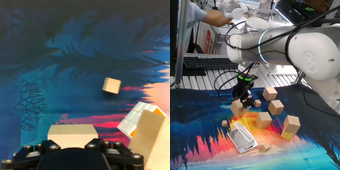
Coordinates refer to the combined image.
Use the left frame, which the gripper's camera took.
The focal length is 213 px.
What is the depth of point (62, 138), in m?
0.245
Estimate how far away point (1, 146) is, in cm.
33.0
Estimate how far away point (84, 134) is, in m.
0.249
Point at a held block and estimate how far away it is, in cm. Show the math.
Location: (72, 135)
Edge pixels: (47, 136), (97, 135)
Size in pixels = sqrt((97 - 47)^2 + (136 - 135)^2) = 50 px
Actual size ≈ 5.9 cm
Distance = focal length * actual size / size in pixels = 213 * 5.9 / 50 = 25.1 cm
